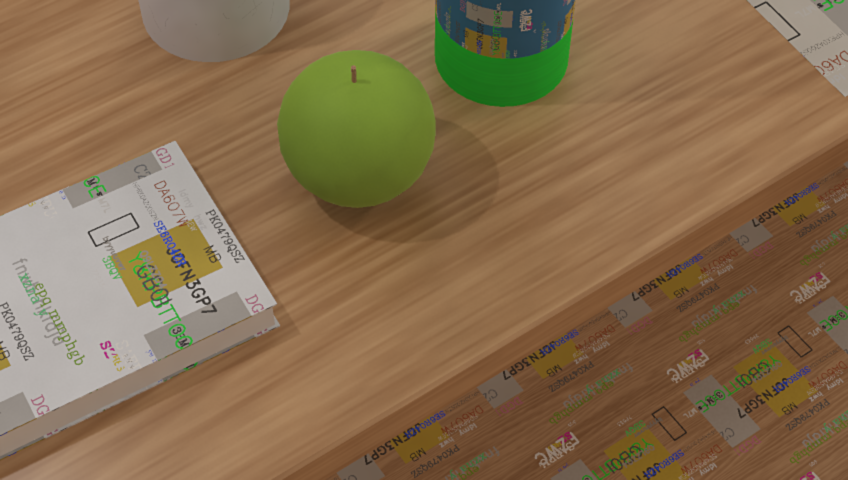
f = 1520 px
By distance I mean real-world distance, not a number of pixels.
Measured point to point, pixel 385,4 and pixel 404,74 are 0.13m apart.
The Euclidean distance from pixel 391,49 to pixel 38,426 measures 0.30m.
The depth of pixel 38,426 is 0.71m.
